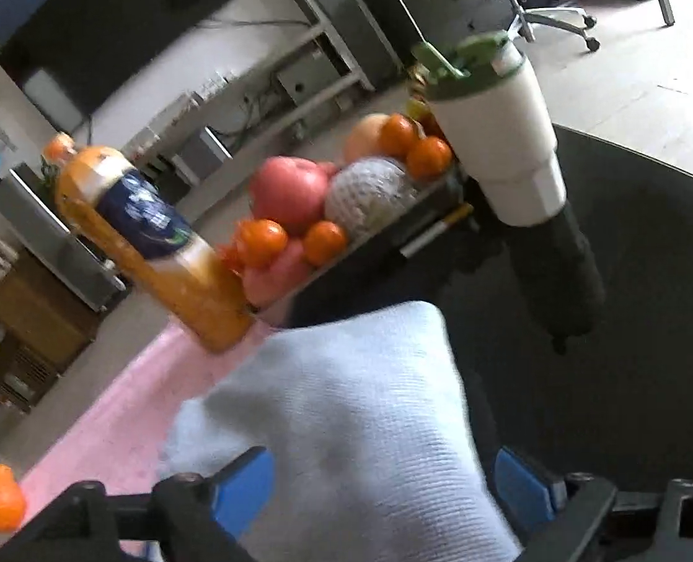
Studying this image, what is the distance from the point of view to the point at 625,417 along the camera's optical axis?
21.0 cm

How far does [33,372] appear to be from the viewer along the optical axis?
7.031 ft

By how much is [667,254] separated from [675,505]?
267 millimetres

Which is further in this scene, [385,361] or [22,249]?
[22,249]

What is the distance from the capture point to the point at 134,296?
2.207m

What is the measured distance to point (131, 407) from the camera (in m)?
0.538

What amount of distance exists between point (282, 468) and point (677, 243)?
0.298m

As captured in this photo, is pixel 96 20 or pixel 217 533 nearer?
pixel 217 533

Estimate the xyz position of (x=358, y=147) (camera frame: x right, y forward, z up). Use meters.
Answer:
(0.010, 0.451, 0.134)

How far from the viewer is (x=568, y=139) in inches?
16.61

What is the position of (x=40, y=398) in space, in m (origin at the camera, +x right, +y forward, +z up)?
(-1.817, 2.221, -0.609)

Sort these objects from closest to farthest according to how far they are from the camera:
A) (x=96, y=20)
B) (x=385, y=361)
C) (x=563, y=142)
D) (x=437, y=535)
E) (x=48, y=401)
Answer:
(x=437, y=535) → (x=385, y=361) → (x=563, y=142) → (x=96, y=20) → (x=48, y=401)

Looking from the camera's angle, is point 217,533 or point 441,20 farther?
point 441,20

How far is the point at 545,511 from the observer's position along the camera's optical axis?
83mm

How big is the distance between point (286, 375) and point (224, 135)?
219.1 cm

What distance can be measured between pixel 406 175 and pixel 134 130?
7.109 feet

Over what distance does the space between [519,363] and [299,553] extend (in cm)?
17.7

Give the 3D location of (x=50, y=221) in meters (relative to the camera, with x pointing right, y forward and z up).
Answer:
(-1.505, 1.996, 0.353)

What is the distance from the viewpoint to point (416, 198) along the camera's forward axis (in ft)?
1.335

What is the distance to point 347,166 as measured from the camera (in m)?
0.425

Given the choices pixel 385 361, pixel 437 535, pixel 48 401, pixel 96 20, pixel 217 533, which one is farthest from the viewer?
pixel 48 401

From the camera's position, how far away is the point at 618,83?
1.193 metres

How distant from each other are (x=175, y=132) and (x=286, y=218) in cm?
193.3
